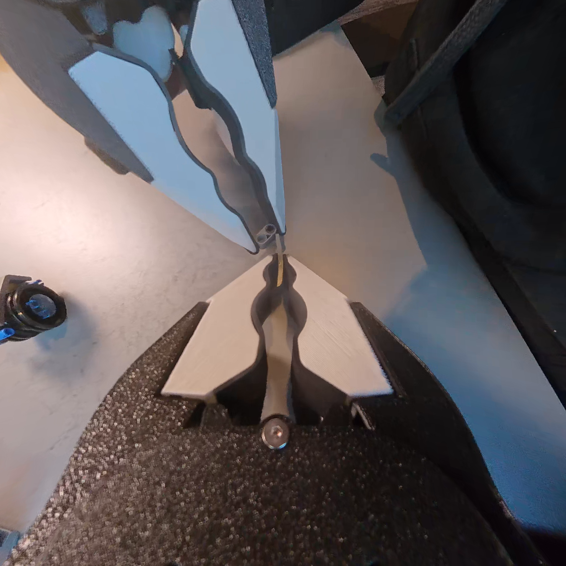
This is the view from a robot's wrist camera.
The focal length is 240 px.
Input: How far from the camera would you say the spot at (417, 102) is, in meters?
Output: around 0.141 meters
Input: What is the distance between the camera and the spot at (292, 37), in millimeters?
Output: around 222 millimeters
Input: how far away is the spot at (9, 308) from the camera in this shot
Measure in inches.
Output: around 5.3 inches
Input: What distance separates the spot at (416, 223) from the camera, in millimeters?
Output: around 165 millimeters
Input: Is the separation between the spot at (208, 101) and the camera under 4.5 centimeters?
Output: no
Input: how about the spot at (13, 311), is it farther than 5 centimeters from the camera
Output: yes
